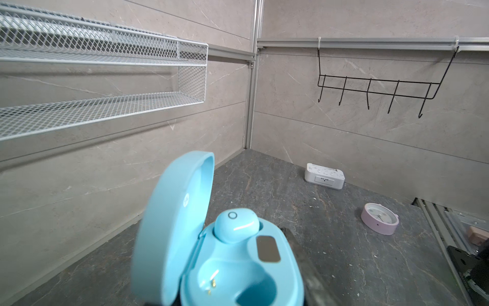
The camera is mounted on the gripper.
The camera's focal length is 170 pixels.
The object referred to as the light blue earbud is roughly 2 cm long.
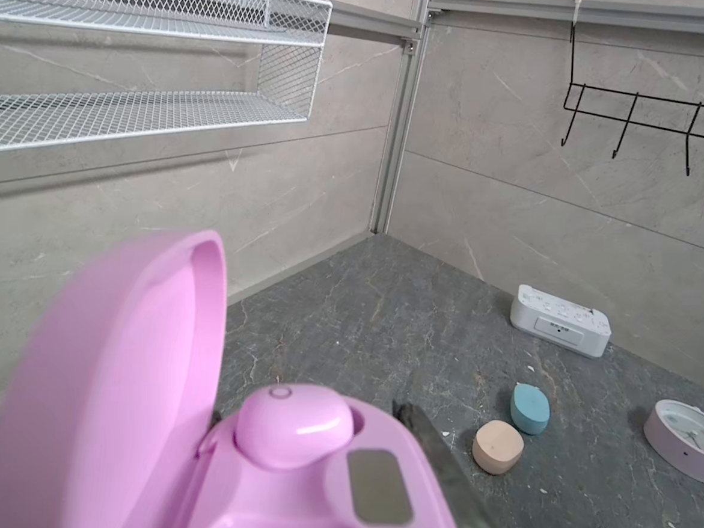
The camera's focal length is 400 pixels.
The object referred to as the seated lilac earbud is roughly 2 cm long.
